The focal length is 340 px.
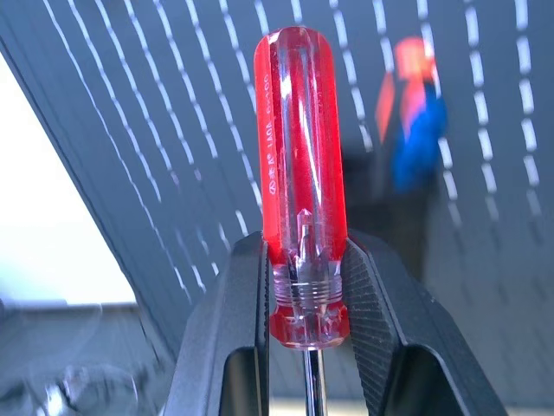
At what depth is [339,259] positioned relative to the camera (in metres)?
0.094

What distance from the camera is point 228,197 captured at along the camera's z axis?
0.911 feet

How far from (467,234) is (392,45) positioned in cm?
14.2

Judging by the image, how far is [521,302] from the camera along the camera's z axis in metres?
0.254

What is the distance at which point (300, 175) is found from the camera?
0.305ft

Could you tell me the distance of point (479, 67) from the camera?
198 mm

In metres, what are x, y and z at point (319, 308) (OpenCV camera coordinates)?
(0.012, 0.027, 0.093)

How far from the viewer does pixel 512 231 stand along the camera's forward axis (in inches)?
9.17

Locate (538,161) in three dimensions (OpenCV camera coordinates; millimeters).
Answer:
(162, -30, 209)

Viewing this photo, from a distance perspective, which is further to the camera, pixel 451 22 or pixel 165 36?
pixel 165 36

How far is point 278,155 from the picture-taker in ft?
0.312

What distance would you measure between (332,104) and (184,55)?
0.594 feet

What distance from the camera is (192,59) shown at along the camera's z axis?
0.785ft

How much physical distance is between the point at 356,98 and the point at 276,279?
168 mm

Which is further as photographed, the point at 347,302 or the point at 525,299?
the point at 525,299

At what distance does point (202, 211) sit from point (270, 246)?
0.205m

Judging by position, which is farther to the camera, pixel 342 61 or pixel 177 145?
pixel 177 145

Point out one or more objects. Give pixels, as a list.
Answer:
- clear red plastic handle (298, 165)
